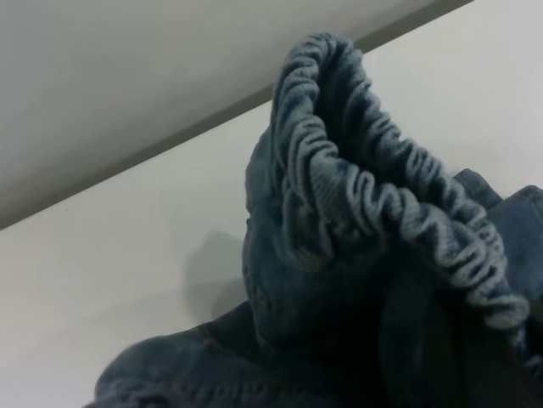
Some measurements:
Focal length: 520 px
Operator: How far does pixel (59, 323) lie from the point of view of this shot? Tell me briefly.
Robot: In camera coordinates, pixel (59, 323) has a depth of 376mm.
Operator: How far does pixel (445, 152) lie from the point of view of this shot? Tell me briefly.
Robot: In camera coordinates, pixel (445, 152) has a depth of 470mm.
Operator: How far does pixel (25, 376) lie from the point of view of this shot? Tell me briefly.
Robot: In camera coordinates, pixel (25, 376) has a depth of 358mm.
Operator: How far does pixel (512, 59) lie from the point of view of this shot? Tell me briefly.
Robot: In camera coordinates, pixel (512, 59) has a depth of 524mm.
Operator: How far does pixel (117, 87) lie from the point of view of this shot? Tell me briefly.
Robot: In camera coordinates, pixel (117, 87) has a depth of 474mm.
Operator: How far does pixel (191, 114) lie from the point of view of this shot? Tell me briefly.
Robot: In camera coordinates, pixel (191, 114) has a depth of 546mm.
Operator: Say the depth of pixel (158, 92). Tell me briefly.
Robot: Along the camera's viewing axis, pixel (158, 92) is 501mm out.
